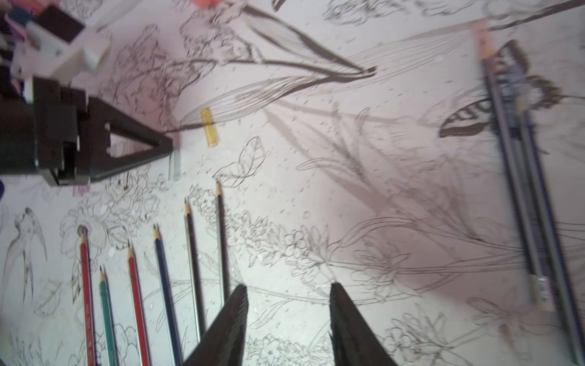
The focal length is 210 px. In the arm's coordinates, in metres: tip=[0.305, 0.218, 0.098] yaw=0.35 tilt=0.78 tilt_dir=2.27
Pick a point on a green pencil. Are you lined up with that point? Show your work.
Green pencil: pixel (104, 295)
Going straight down, the gripper lands at: (321, 270)
Offset right in the picture ≈ -0.250 m
Offset up in the picture ≈ -0.038 m
Picture right, in the arm's axes = (cos(yaw), sin(yaw)) = (cos(0.35), sin(0.35)) = (0.939, 0.343)
Picture up, in the arm's axes = (-sin(yaw), cos(yaw)) = (-0.343, 0.939)
Move = offset right × picture right + offset up × picture up = -0.250 × (0.939, 0.343) + (-0.038) × (-0.343, 0.939) = (-0.222, -0.121) m
New position = tip + move = (0.305, 0.218) + (-0.222, -0.121) = (0.083, 0.097) m
Length of the move = √((-0.222)² + (-0.121)²) = 0.253 m
Lined up (within 0.02 m)? 0.253 ≥ 0.02, so no
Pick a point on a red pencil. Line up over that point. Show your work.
Red pencil: pixel (143, 345)
Going straight down, the gripper lands at: (321, 270)
Offset right in the picture ≈ -0.185 m
Offset up in the picture ≈ -0.076 m
Picture right, in the arm's axes = (cos(yaw), sin(yaw)) = (cos(0.35), sin(0.35)) = (0.939, 0.343)
Picture up, in the arm's axes = (-sin(yaw), cos(yaw)) = (-0.343, 0.939)
Move = offset right × picture right + offset up × picture up = -0.185 × (0.939, 0.343) + (-0.076) × (-0.343, 0.939) = (-0.148, -0.135) m
New position = tip + move = (0.305, 0.218) + (-0.148, -0.135) = (0.157, 0.083) m
Length of the move = √((-0.148)² + (-0.135)²) = 0.200 m
Already lined up (within 0.02 m)? 0.200 ≥ 0.02, so no
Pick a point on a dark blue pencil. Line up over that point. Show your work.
Dark blue pencil: pixel (173, 336)
Going straight down, the gripper lands at: (321, 270)
Offset right in the picture ≈ -0.148 m
Offset up in the picture ≈ -0.065 m
Picture right, in the arm's axes = (cos(yaw), sin(yaw)) = (cos(0.35), sin(0.35)) = (0.939, 0.343)
Picture up, in the arm's axes = (-sin(yaw), cos(yaw)) = (-0.343, 0.939)
Move = offset right × picture right + offset up × picture up = -0.148 × (0.939, 0.343) + (-0.065) × (-0.343, 0.939) = (-0.117, -0.112) m
New position = tip + move = (0.305, 0.218) + (-0.117, -0.112) = (0.188, 0.106) m
Length of the move = √((-0.117)² + (-0.112)²) = 0.162 m
Already lined up (within 0.02 m)? 0.162 ≥ 0.02, so no
